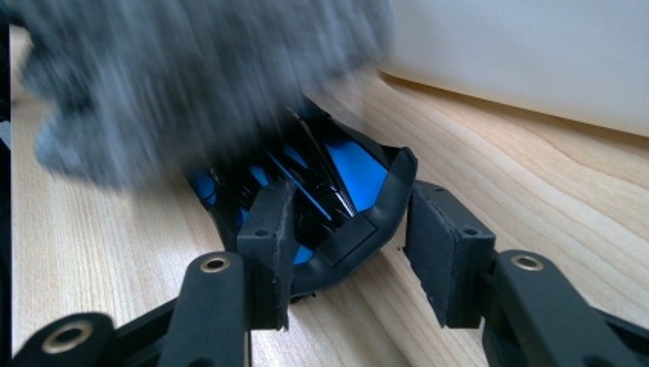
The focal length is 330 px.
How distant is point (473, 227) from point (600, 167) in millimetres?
95

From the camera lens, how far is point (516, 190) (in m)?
0.130

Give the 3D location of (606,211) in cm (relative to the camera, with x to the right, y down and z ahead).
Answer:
(10.1, 1.0, 11.8)

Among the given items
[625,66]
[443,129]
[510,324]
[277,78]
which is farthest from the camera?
[443,129]

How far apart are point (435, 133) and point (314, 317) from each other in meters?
0.096

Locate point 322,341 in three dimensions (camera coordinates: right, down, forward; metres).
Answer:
(-0.001, 0.054, 0.114)

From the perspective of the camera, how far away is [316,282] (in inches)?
3.35

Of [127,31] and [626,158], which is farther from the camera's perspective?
[626,158]

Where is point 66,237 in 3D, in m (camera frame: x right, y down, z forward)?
(-0.127, 0.027, 0.163)

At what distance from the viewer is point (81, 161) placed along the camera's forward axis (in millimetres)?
122

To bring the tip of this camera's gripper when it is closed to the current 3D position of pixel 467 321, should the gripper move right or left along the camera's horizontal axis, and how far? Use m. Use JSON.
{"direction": "right", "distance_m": 0.023}

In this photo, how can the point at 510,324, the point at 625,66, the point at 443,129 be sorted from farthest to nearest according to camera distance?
the point at 443,129
the point at 625,66
the point at 510,324

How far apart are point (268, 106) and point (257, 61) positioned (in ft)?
0.036

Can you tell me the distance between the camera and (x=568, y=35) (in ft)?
0.361

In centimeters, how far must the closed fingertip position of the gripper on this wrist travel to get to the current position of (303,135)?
2.8

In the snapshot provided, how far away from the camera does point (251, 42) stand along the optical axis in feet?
0.256

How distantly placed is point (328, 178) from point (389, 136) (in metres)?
0.069

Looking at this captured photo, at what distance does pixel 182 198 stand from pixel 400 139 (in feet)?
0.356

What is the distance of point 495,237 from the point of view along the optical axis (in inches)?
2.68

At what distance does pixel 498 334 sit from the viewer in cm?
6.6

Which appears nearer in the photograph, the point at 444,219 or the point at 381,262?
the point at 444,219

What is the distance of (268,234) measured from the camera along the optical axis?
2.78 inches

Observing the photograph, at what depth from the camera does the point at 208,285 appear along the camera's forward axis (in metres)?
0.062

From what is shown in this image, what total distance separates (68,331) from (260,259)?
3.4cm

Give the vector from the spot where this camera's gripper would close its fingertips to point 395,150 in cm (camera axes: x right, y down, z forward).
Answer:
(1.4, -1.7, -0.6)

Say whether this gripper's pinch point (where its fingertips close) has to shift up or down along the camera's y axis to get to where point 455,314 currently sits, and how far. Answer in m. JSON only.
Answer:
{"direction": "down", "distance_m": 0.023}

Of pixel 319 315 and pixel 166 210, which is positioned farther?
pixel 166 210
